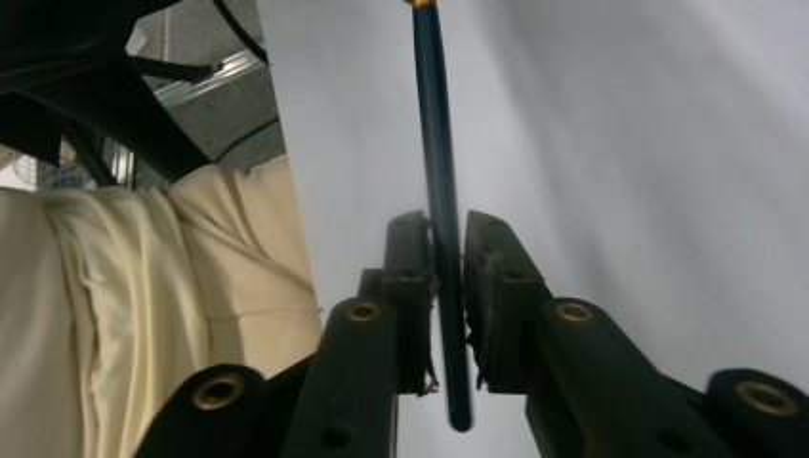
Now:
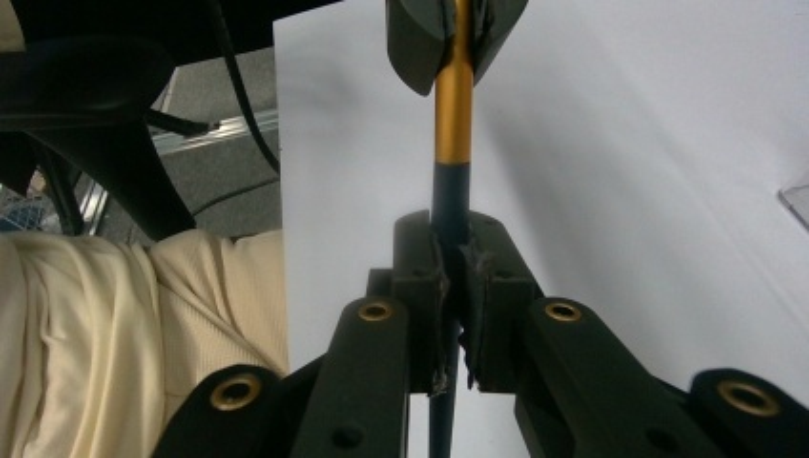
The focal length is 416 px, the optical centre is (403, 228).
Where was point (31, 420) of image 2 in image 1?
[91, 353]
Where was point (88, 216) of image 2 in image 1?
[121, 178]
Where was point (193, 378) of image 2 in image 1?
[230, 305]
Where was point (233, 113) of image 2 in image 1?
[234, 49]
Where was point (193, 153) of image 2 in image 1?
[203, 99]
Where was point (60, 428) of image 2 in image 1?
[117, 356]
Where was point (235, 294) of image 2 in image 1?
[256, 221]
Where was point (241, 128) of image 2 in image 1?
[245, 64]
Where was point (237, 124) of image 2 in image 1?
[241, 61]
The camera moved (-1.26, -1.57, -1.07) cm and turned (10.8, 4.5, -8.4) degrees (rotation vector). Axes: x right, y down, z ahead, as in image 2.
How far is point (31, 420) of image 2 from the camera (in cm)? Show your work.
Match in image 1: (91, 353)
Lens distortion: small
Without the rotation = (91, 353) rotated by (-10.8, -4.5, 8.4) degrees = (-13, 399)
Shift in x = -13 − 31 = -44 px
Pixels from centre = -13 − 403 = -416 px
Depth = (focal length × move right − pixels from centre × move ahead) ÷ shift = (416 × (-1.26) − (-416) × (-1.07)) ÷ (-44) = (-524.16 − 445.12) ÷ (-44) = -969.28 ÷ (-44) = 22.0 cm
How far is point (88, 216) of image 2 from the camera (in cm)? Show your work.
Match in image 1: (121, 178)
Lens distortion: small
Without the rotation = (121, 178) rotated by (-10.8, -4.5, 8.4) degrees = (80, 211)
Shift in x = 80 − 88 = -8 px, too small to triangulate
Depth by eye ≈ 121.6 cm
